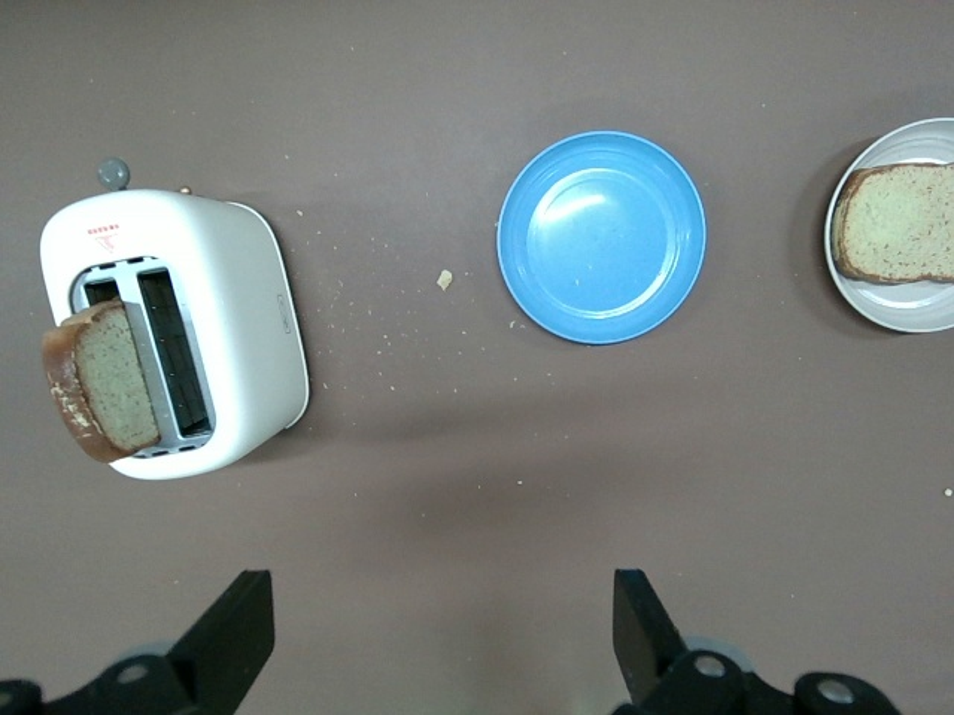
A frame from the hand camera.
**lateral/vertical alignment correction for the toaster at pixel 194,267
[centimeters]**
About 20 cm left and 11 cm up.

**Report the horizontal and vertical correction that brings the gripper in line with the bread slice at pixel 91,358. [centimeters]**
Translate 25 cm left and 5 cm up.

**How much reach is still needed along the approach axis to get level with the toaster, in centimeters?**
Around 27 cm to go.

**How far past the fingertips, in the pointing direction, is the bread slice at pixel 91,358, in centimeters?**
22 cm.

